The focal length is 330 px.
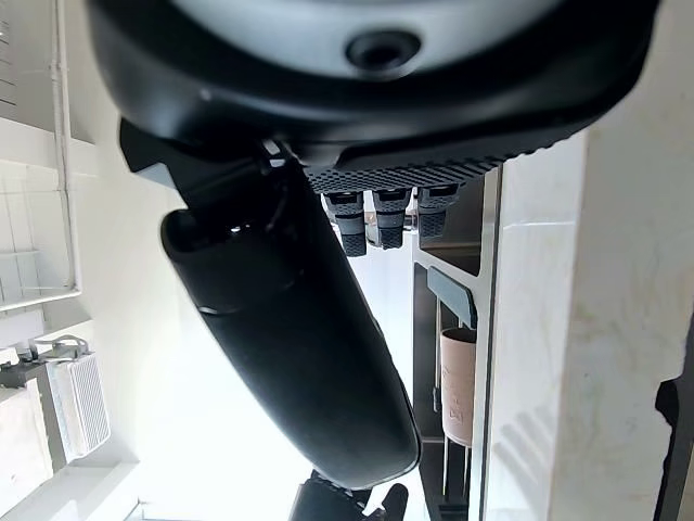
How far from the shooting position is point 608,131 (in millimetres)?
138

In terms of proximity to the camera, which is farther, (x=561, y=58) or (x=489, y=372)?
(x=489, y=372)

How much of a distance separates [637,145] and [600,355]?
9.5 cm

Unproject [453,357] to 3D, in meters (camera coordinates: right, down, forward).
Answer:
(0.116, 0.093, 0.349)

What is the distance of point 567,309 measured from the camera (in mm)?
156

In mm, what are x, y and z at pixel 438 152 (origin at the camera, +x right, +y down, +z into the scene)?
(16, -21, 58)

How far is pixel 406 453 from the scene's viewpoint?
0.069m

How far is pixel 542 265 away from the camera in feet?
0.581

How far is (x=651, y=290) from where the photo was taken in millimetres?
146

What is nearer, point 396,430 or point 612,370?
point 396,430

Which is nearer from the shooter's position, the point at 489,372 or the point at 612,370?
the point at 612,370

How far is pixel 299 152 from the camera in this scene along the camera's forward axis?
0.181ft

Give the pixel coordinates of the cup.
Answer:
[458,386]

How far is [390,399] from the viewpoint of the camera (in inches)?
2.45

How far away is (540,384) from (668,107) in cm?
14.1

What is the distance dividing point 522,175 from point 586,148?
0.183 ft

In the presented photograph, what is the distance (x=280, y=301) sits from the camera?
0.050 metres

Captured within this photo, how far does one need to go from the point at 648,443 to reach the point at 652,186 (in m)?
0.123
